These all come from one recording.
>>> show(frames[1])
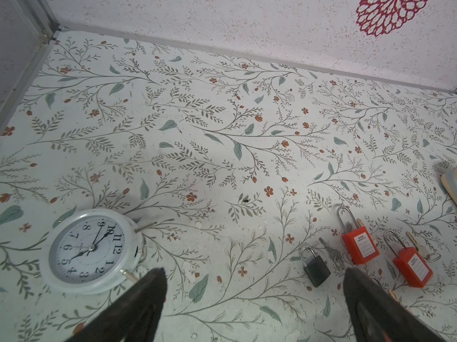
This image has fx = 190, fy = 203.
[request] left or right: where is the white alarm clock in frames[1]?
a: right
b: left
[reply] b
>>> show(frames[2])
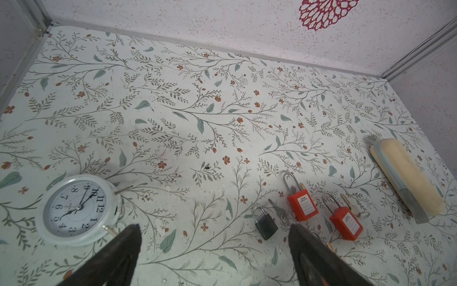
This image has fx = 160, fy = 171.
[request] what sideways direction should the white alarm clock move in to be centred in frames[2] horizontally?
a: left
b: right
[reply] b
